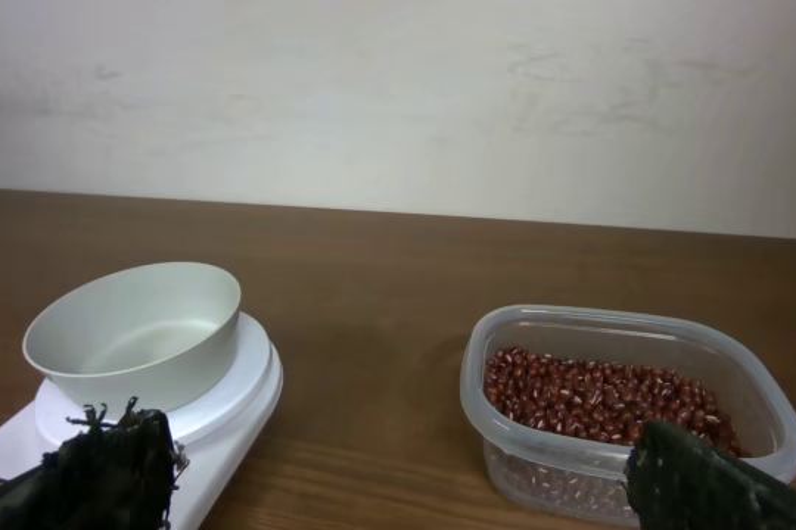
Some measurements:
lateral correction for the bowl at [133, 337]: left
lateral correction for the scale at [217, 424]: left
jaw tips to the bowl at [133, 337] forward along the tool axis: 21.0 cm
the scale at [217, 424] z distance from camera: 28.1 cm
